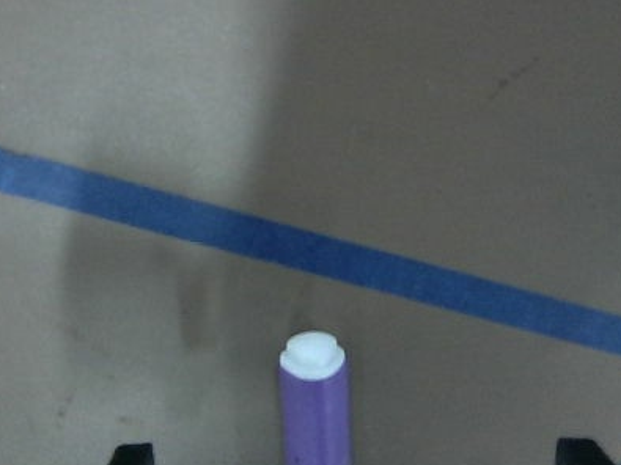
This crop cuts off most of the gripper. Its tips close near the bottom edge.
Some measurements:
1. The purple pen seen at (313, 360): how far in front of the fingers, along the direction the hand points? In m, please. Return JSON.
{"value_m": 0.011}
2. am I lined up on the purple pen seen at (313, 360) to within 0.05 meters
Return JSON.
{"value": true}
